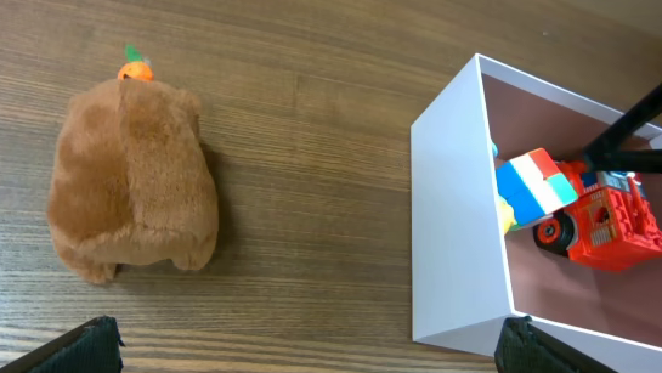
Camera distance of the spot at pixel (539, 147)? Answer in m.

0.364 m.

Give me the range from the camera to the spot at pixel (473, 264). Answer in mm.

226 mm.

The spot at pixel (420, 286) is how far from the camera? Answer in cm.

27.4 cm.

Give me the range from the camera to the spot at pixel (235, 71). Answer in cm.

32.1 cm.

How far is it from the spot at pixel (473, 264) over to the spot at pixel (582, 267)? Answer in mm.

192 mm.

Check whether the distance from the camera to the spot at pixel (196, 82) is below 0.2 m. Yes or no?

No.

